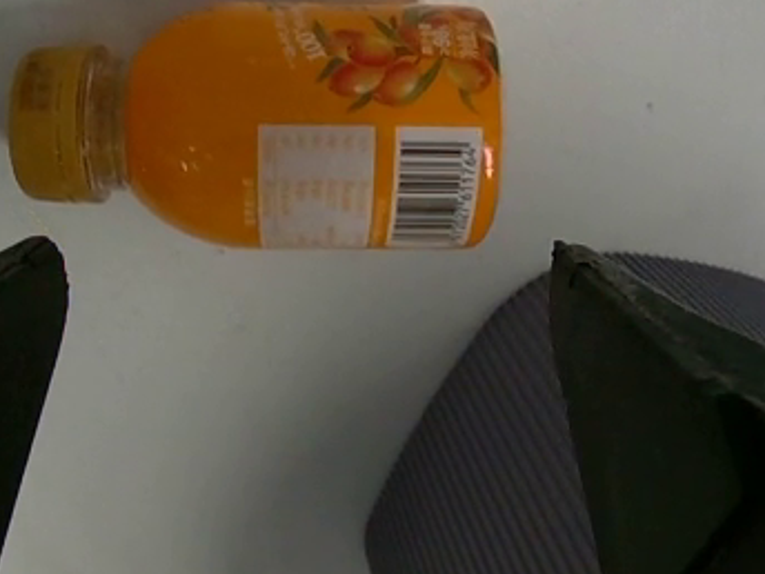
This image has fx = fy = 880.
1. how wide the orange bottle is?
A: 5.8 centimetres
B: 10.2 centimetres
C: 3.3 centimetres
A
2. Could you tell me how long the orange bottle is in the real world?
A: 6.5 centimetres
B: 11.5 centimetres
B
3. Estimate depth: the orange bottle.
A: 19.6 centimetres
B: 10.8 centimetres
A
